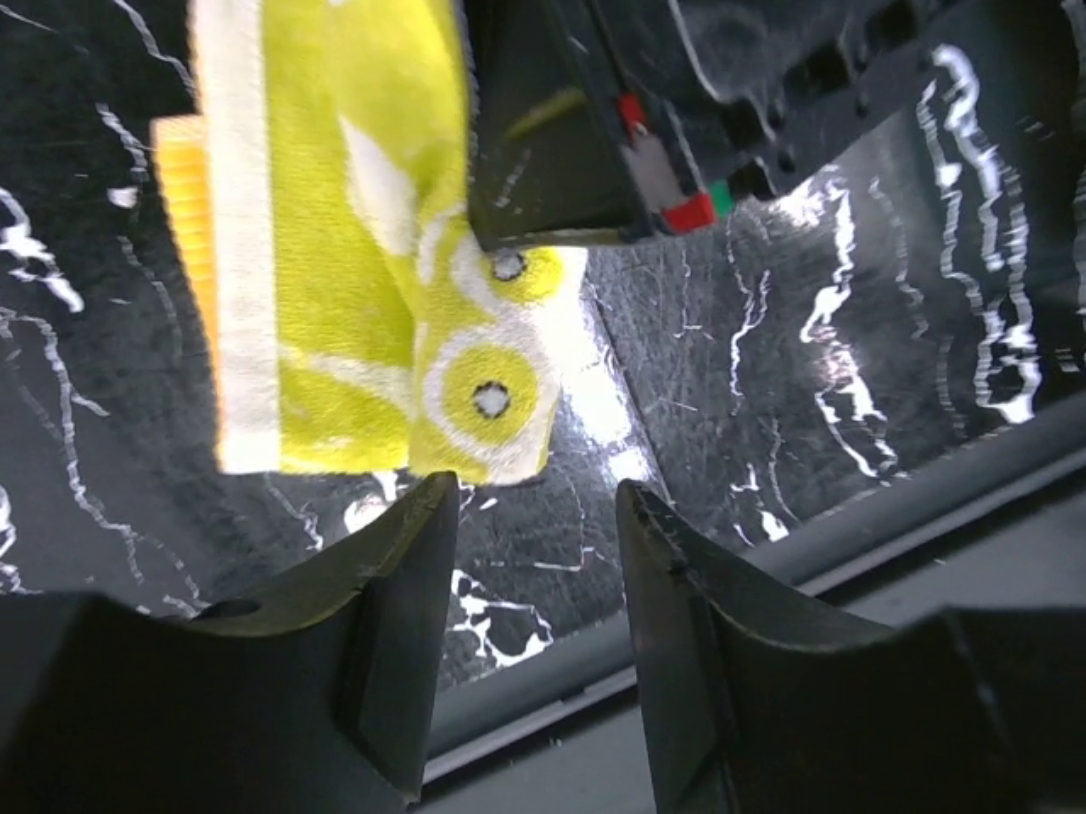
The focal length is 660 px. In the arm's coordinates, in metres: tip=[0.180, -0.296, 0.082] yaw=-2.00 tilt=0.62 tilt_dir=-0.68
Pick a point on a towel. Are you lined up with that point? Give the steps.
Towel: at (375, 346)
Going straight down, the gripper lands at: (517, 453)
Error right in the image: about -0.037 m
Error up in the image: about 0.026 m
Image right, in the arm's axes = (cos(yaw), sin(yaw)) = (cos(-2.00), sin(-2.00)) = (-0.416, -0.909)
Image up, in the arm's axes = (-sin(yaw), cos(yaw)) = (0.909, -0.416)
Move = error right * image right + error up * image up = -0.037 * (-0.416, -0.909) + 0.026 * (0.909, -0.416) = (0.039, 0.023) m
Target = tip + move = (0.180, -0.296) + (0.039, 0.023) = (0.219, -0.273) m
Length of the move = sqrt(0.039^2 + 0.023^2) = 0.045 m
Lined up (within 0.02 m)? 0.045 >= 0.02, so no
